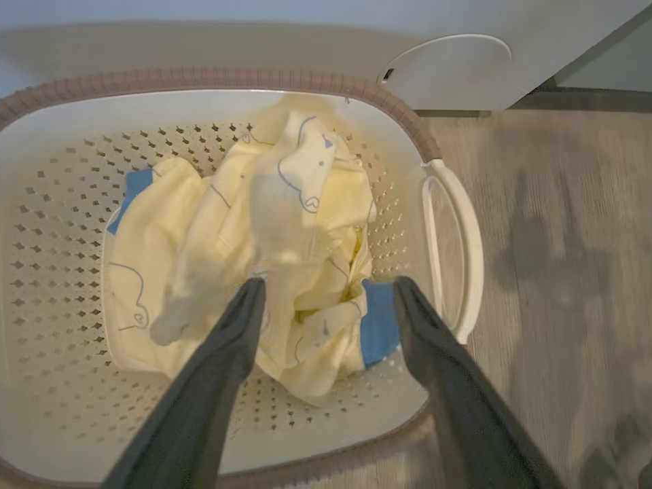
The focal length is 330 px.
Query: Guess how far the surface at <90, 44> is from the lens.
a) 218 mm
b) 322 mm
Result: a)
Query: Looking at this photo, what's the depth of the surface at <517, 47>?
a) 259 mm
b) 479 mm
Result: a)
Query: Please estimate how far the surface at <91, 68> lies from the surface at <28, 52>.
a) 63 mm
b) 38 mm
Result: b)
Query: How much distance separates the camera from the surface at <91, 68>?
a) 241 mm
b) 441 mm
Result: a)
